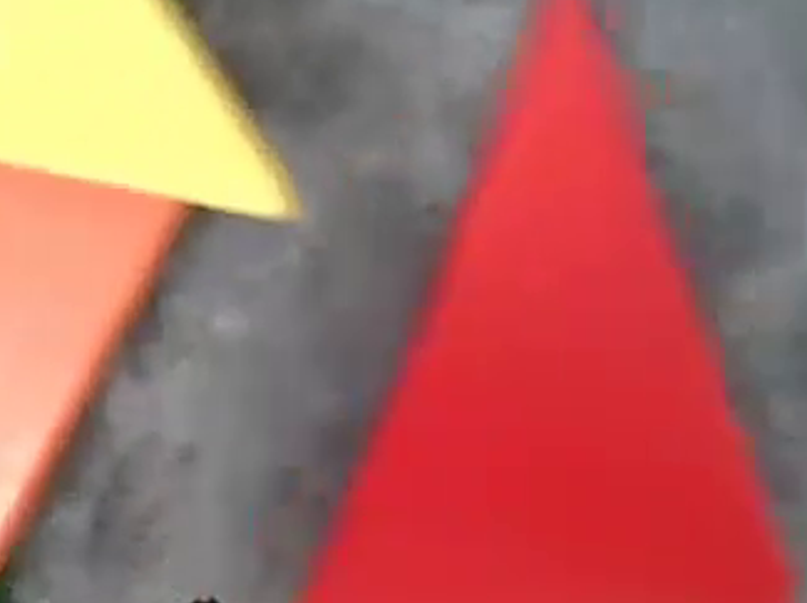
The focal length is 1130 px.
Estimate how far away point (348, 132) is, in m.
0.11
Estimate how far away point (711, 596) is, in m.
0.12
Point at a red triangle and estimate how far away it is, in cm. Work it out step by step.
Location: (535, 442)
Opposite edges: (390, 395), (785, 553)
Size in pixels = √((785 - 390)² + (553 - 395)²) = 425 px
True size ≈ 4.5 cm
Depth = focal length · true size / size in pixels = 1130 · 4.5 / 425 = 12.0 cm
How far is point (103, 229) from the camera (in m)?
0.10
